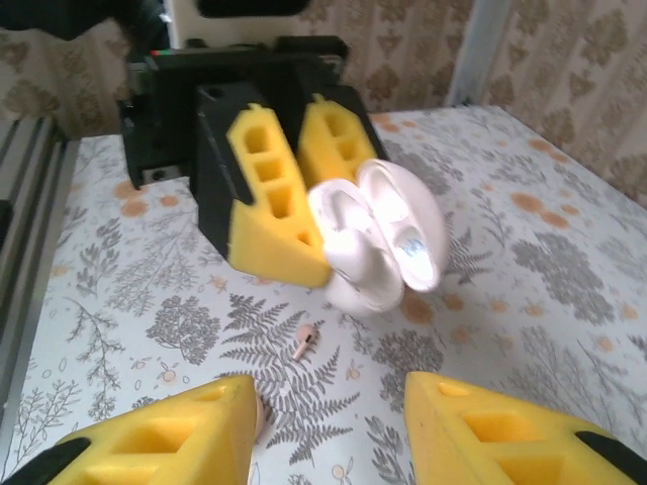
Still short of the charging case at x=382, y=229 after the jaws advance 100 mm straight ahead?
No
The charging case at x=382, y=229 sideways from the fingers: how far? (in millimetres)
18 mm right
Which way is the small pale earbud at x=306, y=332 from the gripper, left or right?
Left
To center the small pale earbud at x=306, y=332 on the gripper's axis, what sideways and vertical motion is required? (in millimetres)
16 mm left, 137 mm down
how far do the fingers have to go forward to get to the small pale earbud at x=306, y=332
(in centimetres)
~19.9 cm
